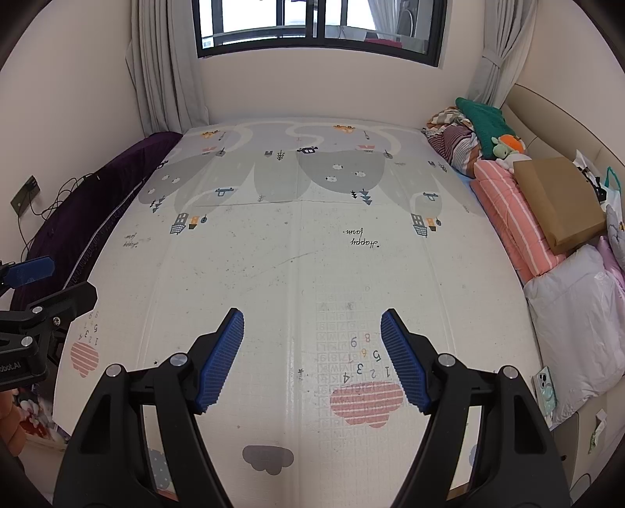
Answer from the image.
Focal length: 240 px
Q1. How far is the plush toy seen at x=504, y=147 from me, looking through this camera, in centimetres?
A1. 77.8 cm

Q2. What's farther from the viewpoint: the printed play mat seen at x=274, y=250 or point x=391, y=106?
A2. point x=391, y=106

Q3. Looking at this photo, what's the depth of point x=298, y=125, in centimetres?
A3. 124.5 cm

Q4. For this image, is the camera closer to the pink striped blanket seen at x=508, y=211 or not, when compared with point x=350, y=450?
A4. no

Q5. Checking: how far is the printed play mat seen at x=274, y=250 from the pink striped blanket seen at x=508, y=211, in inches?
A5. 33.5 in

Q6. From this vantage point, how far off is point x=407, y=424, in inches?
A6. 15.3 in

